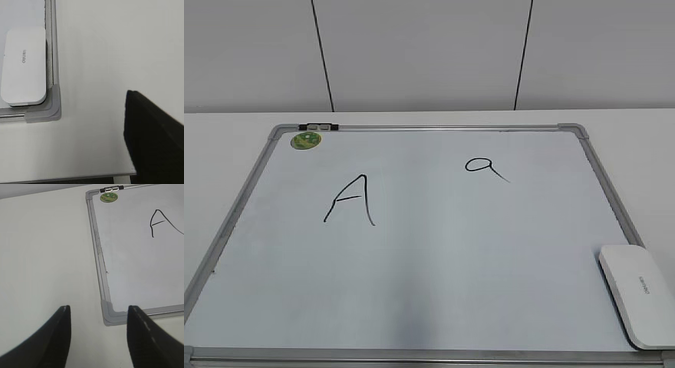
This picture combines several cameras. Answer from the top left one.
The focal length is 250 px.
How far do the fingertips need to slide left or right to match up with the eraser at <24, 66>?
Left by 46 millimeters
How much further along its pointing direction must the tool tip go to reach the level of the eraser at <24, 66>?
215 millimeters
